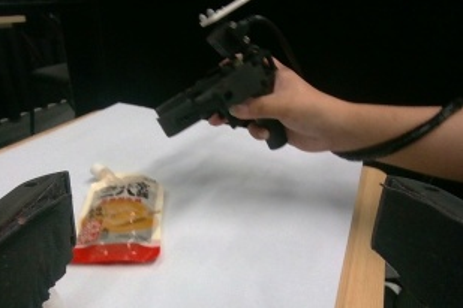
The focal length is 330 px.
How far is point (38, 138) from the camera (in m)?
0.554
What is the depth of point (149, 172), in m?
0.458
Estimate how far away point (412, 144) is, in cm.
31.3
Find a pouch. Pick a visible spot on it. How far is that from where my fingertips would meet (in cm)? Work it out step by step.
Where the fingertips would meet: pixel (223, 195), depth ≈ 11.2 cm
Pouch: pixel (119, 217), depth ≈ 34.0 cm
Ahead = object depth - fingertip depth = 34.0 - 11.2 = 22.8 cm
Right of the fingertips ≈ -8.7 cm
Down from the fingertips ≈ 3.7 cm
Total distance = √(ahead² + right² + down²) = √(22.8² + (-8.7)² + 3.7²) = 24.7 cm
